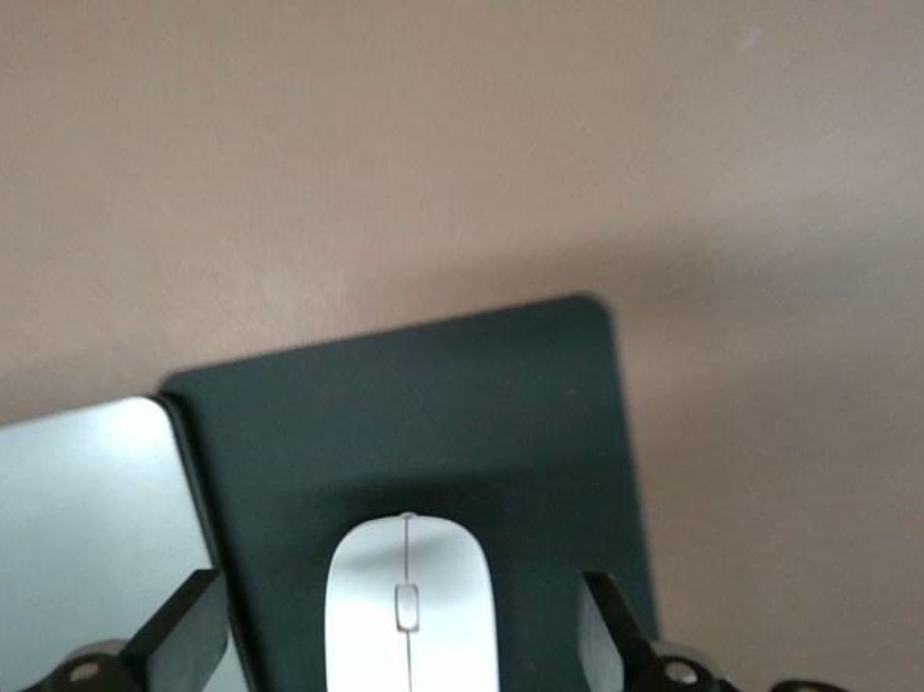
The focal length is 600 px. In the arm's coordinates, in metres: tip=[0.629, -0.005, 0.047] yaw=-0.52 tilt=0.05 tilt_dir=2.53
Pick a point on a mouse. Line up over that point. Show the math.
Mouse: at (409, 589)
Spot straight below the gripper: (413, 557)
Offset right in the picture ≈ -0.001 m
Offset up in the picture ≈ -0.010 m
Picture right, in the arm's axes = (cos(yaw), sin(yaw)) = (cos(-0.52), sin(-0.52)) = (0.868, -0.497)
Picture up, in the arm's axes = (-sin(yaw), cos(yaw)) = (0.497, 0.868)
Move = offset right × picture right + offset up × picture up = -0.001 × (0.868, -0.497) + (-0.010) × (0.497, 0.868) = (-0.006, -0.008) m
Goal = tip + move = (0.629, -0.005) + (-0.006, -0.008) = (0.623, -0.013) m
Distance to move = √((-0.006)² + (-0.008)²) = 0.010 m
Lined up before moving (within 0.02 m)? 0.010 < 0.02, so yes
